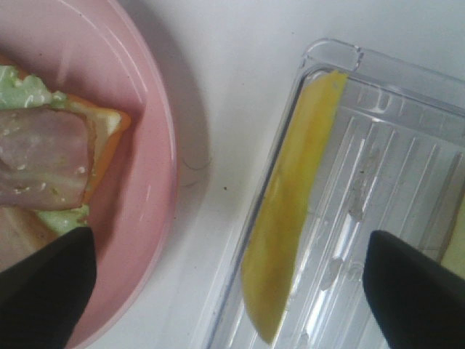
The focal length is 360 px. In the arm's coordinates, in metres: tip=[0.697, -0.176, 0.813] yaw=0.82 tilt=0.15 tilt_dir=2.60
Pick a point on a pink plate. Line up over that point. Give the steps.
Pink plate: pixel (83, 45)
Going straight down, the gripper lands at: (234, 193)
Offset right in the image: about -0.073 m
Offset up in the image: about 0.073 m
Image right, in the arm's axes = (cos(yaw), sin(yaw)) = (cos(0.82), sin(0.82)) = (0.682, 0.731)
Image up, in the arm's axes = (-sin(yaw), cos(yaw)) = (-0.731, 0.682)
Move = offset right * image right + offset up * image up = -0.073 * (0.682, 0.731) + 0.073 * (-0.731, 0.682) = (-0.103, -0.004) m
Target = tip + move = (0.697, -0.176) + (-0.103, -0.004) = (0.594, -0.180) m
Distance to move = sqrt((-0.103)^2 + (-0.004)^2) = 0.103 m
Lined up already (within 0.02 m)? 0.103 >= 0.02, so no
